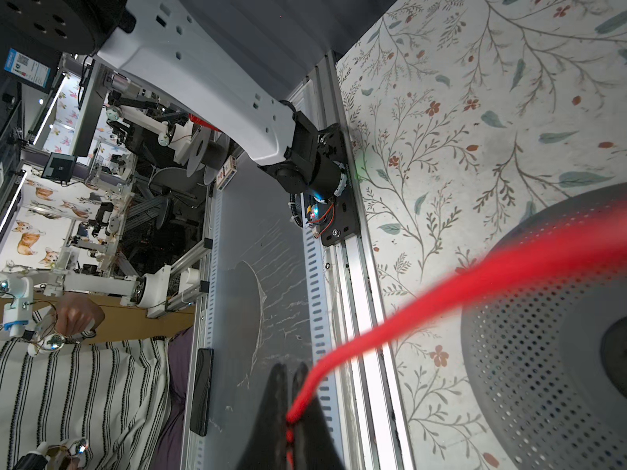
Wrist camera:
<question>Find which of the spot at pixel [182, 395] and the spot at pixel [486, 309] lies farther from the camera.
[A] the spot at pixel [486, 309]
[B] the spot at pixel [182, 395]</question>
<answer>B</answer>
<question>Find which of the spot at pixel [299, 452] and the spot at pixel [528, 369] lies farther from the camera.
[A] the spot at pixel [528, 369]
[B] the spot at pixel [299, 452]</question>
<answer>A</answer>
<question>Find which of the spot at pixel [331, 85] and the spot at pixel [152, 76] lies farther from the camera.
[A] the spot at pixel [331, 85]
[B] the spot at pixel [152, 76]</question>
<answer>A</answer>
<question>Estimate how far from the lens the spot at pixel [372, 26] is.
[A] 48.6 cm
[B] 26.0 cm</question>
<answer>A</answer>
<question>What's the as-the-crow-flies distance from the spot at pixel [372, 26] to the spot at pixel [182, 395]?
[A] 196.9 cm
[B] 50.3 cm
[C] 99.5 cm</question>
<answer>C</answer>
